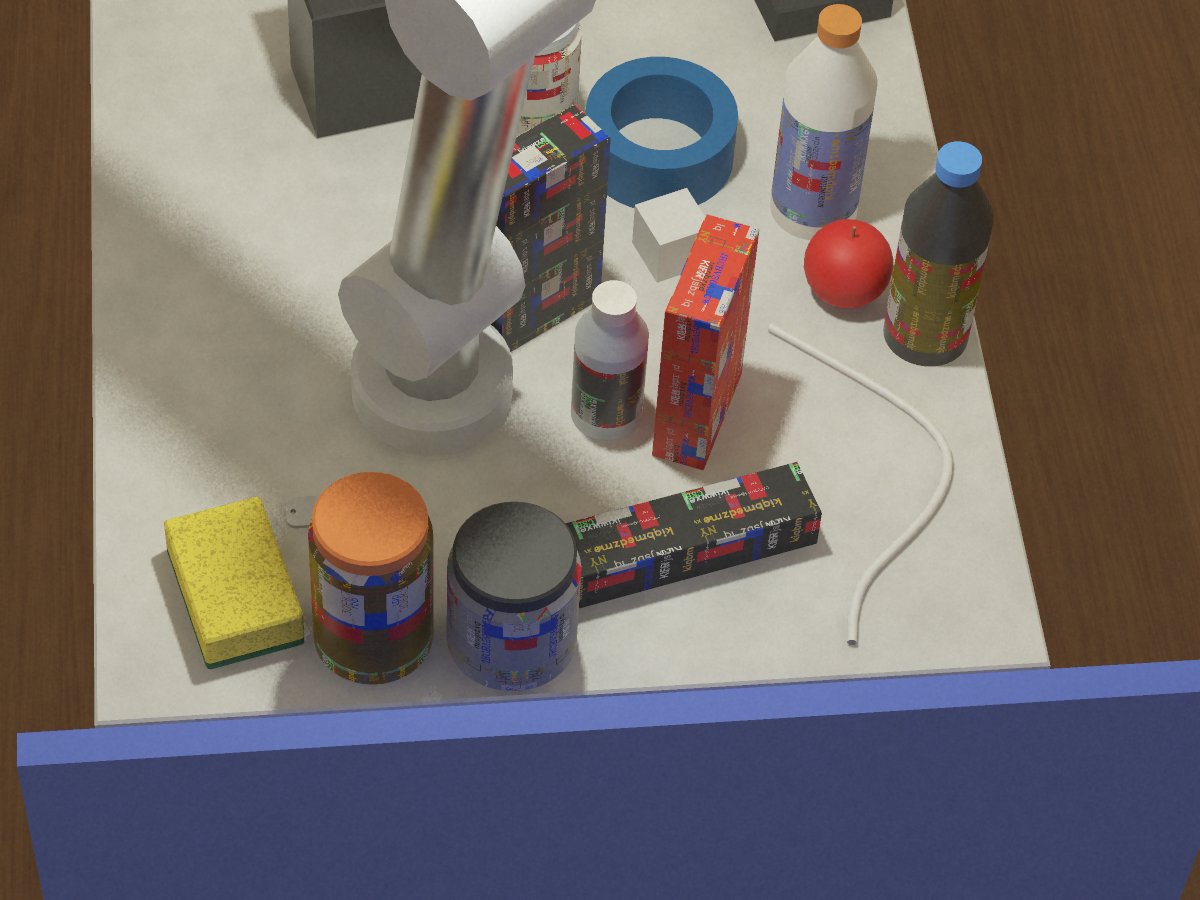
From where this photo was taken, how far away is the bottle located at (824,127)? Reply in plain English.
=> The bottle located at (824,127) sits about 226 centimetres away.
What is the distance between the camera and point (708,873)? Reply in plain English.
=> 180 centimetres, roughly.
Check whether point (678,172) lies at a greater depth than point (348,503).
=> Yes.
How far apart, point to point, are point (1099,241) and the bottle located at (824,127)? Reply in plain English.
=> 141 centimetres
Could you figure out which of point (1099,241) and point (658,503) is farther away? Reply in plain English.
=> It's point (1099,241).
